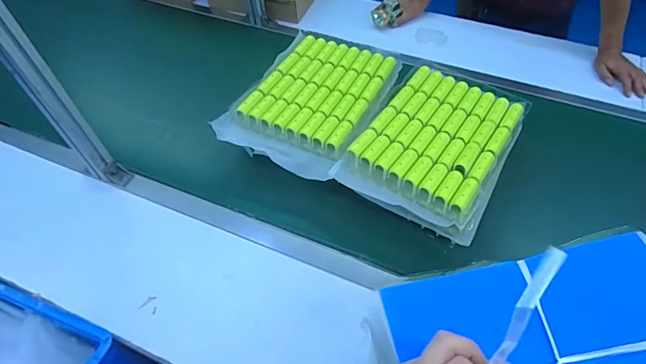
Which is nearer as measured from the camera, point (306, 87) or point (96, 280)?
point (96, 280)

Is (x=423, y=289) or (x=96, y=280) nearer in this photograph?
(x=423, y=289)

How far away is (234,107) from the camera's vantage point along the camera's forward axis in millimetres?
922

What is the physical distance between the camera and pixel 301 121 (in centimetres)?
87.0

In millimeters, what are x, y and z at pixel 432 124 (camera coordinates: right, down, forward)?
(234, -123, 849)

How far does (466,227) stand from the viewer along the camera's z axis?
745 mm

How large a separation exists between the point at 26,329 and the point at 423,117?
2.776 ft

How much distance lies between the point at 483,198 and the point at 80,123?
81.4 cm

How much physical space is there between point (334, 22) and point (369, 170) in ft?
2.520

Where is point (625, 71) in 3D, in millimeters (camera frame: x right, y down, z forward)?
(814, -298, 1036)

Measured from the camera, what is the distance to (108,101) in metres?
1.135

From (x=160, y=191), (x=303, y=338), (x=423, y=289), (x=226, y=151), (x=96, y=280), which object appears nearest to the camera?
(x=423, y=289)

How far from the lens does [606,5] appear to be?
103.9 centimetres

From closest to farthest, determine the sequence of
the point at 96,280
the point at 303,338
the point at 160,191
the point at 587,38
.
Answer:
1. the point at 303,338
2. the point at 96,280
3. the point at 160,191
4. the point at 587,38

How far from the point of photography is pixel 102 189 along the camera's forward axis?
93.7cm

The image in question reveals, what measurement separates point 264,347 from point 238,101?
1.707 feet

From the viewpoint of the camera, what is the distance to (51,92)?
76.2 centimetres

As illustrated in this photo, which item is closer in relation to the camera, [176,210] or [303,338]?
[303,338]

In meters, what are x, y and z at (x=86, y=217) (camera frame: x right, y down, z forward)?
(-0.495, 0.074, 0.901)

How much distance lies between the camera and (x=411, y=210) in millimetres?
775

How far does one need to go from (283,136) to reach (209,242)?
0.262 m

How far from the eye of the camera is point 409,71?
1032 millimetres

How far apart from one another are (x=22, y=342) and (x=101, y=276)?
0.158 metres
